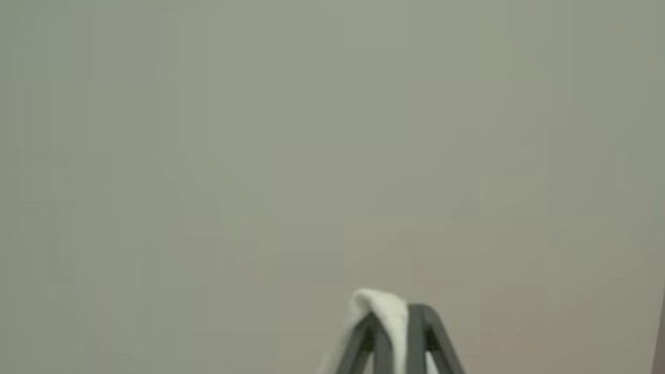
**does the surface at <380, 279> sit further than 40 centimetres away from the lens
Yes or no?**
No.

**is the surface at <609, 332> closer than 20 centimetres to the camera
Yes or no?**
No.

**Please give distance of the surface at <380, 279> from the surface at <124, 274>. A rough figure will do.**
16 centimetres.

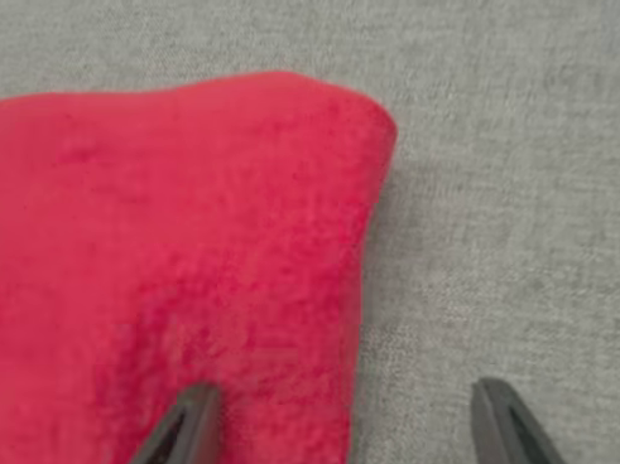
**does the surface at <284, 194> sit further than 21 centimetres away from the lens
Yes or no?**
No.

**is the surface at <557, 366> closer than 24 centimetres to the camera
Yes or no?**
Yes.

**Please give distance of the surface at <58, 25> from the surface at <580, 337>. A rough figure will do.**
19 centimetres.

